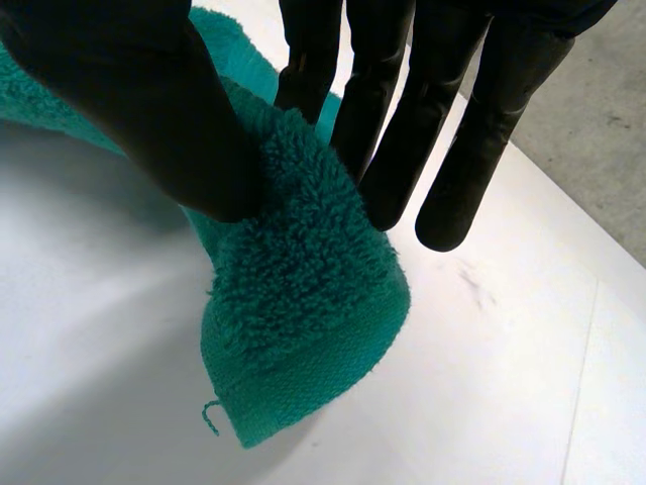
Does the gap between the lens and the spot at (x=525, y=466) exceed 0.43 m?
no
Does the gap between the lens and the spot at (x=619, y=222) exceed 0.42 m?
yes
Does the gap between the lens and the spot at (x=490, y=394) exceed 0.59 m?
no
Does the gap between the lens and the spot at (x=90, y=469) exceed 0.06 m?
yes
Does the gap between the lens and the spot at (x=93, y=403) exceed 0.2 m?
no
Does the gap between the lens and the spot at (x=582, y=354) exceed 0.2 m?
yes
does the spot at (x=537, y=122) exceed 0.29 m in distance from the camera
yes
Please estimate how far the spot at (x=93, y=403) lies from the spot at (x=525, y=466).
That's roughly 0.227 m.
